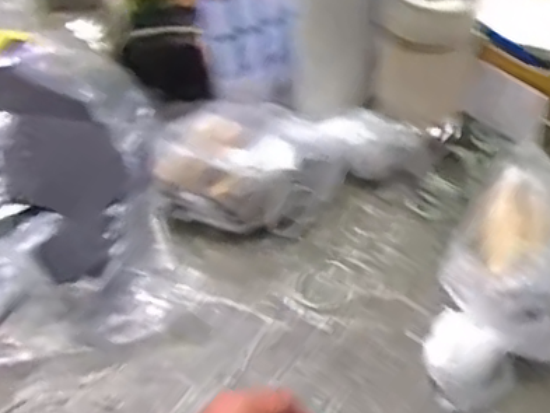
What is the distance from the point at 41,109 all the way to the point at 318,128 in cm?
24.6

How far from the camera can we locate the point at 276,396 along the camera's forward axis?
53.9 cm

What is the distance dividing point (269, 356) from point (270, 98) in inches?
10.92

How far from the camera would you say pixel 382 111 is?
0.765m

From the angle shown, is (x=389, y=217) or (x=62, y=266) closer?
(x=62, y=266)

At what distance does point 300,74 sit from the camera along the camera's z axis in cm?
77.3

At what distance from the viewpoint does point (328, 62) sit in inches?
30.17

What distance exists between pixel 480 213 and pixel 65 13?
47.6cm

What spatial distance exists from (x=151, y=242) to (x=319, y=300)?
141 millimetres

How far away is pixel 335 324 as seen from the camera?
25.69 inches

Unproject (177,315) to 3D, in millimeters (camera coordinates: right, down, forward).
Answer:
(-75, 85, 655)

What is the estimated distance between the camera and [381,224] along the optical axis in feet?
2.356

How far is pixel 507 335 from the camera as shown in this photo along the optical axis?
583 mm

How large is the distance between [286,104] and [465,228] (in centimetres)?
23.0

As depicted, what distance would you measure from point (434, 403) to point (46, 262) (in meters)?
0.309

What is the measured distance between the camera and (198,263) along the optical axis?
68.9 cm

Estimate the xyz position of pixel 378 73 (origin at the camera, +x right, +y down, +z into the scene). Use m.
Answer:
(0.091, -0.116, 0.736)

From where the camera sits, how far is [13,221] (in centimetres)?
68.3

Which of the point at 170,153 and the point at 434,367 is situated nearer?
the point at 434,367

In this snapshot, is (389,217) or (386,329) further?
(389,217)

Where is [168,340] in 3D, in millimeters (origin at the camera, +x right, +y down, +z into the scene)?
(-81, 103, 645)

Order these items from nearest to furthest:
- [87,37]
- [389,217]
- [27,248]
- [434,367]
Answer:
[434,367] < [27,248] < [389,217] < [87,37]

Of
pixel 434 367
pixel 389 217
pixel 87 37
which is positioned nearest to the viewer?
pixel 434 367
